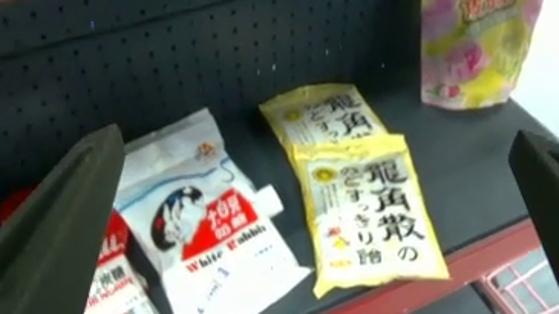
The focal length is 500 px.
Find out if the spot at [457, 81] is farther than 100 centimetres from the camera No
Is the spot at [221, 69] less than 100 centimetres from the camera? Yes
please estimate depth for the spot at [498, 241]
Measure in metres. Roughly 0.534 metres from the viewpoint.
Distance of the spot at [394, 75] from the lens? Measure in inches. Maybe 27.5 inches.
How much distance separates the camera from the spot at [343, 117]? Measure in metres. I'd say 0.622 metres.
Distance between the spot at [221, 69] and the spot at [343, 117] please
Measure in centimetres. They're about 16.1 centimetres apart.
